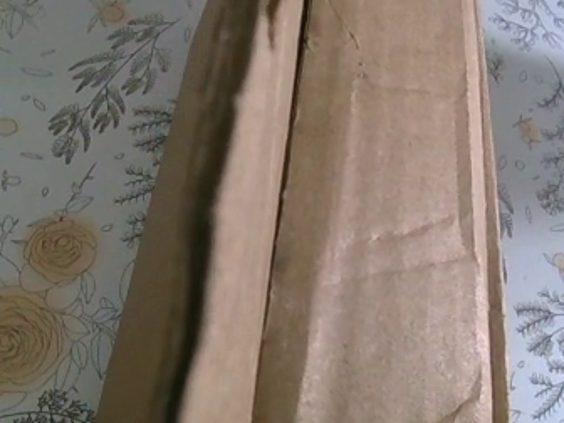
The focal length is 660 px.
Prompt: Is it the case that the point at (2, 249) is closer to the camera than the point at (425, 57)?
1) Yes
2) No
Response: 2)

Prompt: If you measured straight from the point at (509, 309) to the point at (462, 130) with a ruler, what would you get?
1) 331 millimetres
2) 205 millimetres
Response: 2)

Prompt: Between the point at (398, 187) and the point at (501, 34), which is nearer the lens?
1) the point at (501, 34)
2) the point at (398, 187)
Response: 2)

Prompt: Estimate depth: the point at (462, 130).
1) 226 millimetres
2) 120 millimetres
Response: 2)

Prompt: Range to the point at (306, 182)?
1) 105 millimetres
2) 70 millimetres
3) 47 millimetres
4) 158 millimetres
Response: 1)

Prompt: how far away is the point at (2, 249) from the point at (425, 57)
1) 103 millimetres
2) 695 millimetres
3) 195 millimetres
4) 368 millimetres
Response: 3)

Prompt: Along the viewing direction, how far away is the point at (509, 309)?
1) 133 millimetres
2) 301 millimetres
3) 88 millimetres
4) 200 millimetres
Response: 2)

